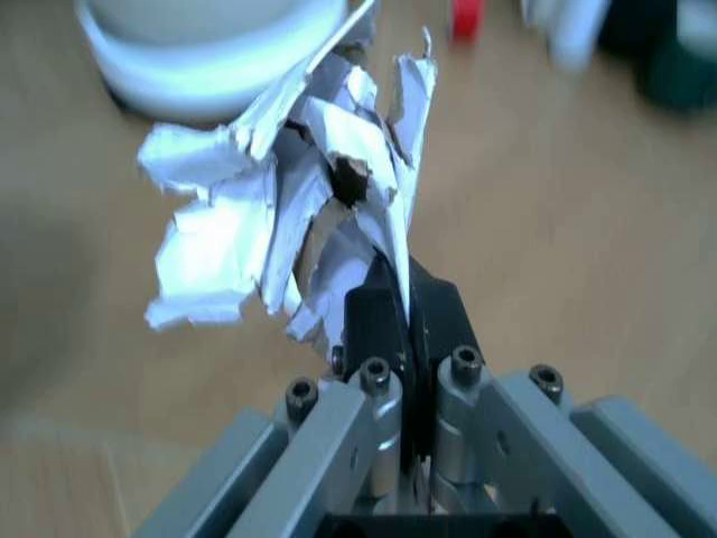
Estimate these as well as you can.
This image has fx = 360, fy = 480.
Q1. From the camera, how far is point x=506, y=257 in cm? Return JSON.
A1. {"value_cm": 42.6}

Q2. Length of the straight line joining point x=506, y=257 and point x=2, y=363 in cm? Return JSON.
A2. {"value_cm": 55.4}

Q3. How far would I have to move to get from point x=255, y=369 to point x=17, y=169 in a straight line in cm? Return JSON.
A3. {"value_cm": 45.9}

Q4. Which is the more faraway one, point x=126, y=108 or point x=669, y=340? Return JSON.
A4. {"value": "point x=126, y=108"}

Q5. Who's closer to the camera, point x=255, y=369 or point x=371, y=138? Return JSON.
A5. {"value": "point x=371, y=138"}

